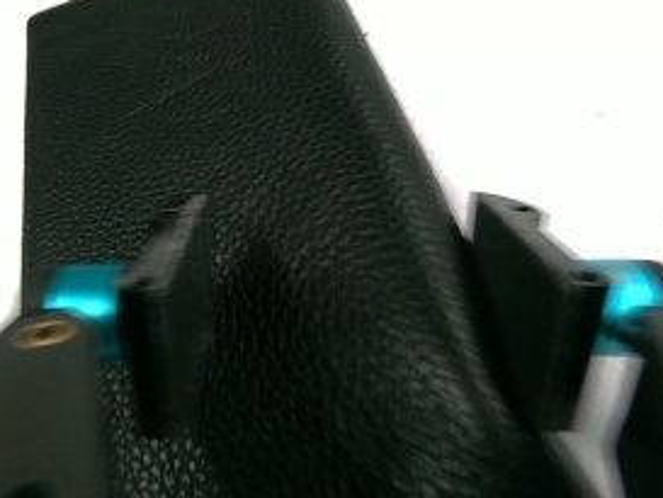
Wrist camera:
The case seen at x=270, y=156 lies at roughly 112 mm from the camera.
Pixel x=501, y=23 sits 141 mm from the camera.
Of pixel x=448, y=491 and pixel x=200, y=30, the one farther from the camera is pixel x=200, y=30.
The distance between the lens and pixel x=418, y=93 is 136 mm.
